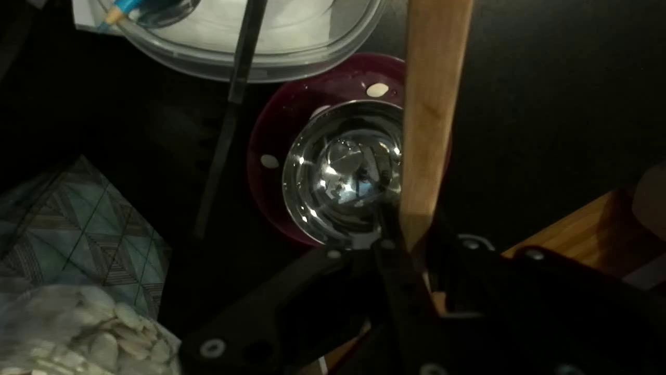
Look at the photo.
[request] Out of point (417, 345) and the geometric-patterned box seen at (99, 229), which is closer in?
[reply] Point (417, 345).
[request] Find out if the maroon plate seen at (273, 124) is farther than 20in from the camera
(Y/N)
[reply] N.
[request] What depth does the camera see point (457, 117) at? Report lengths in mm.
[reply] 361mm.
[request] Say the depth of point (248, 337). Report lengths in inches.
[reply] 3.4in.
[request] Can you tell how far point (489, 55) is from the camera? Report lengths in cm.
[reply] 33.8cm.
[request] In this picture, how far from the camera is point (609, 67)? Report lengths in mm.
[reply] 374mm.
